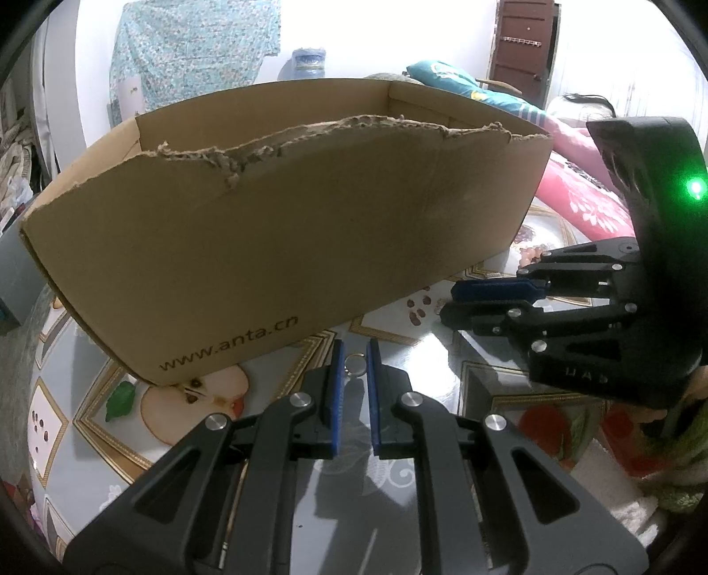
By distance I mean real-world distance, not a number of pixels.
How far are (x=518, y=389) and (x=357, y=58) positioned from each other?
245.2 cm

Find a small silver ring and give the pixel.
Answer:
[355, 366]

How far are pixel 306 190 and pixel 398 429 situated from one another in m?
0.080

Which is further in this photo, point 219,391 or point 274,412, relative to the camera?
point 219,391

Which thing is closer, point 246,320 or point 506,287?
point 246,320

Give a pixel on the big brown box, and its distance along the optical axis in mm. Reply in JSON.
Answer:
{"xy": [283, 230], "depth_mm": 92}

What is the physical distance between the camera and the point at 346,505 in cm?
8.8

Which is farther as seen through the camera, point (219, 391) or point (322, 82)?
point (322, 82)

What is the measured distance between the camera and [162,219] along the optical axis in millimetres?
64

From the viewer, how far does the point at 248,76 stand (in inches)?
59.62

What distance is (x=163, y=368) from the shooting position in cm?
10.5

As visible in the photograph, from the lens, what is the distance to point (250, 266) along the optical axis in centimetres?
9.4

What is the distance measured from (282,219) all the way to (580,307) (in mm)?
241

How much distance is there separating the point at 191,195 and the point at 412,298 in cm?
14.4

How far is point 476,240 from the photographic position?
0.577 feet

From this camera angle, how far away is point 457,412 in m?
0.122

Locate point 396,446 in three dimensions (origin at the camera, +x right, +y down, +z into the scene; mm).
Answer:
(11, 47, 66)

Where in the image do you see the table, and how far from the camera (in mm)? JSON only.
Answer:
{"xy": [424, 354], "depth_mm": 147}

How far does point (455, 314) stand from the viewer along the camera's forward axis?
14.9 cm

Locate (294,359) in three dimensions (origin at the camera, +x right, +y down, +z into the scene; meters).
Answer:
(-0.033, 0.042, 0.139)
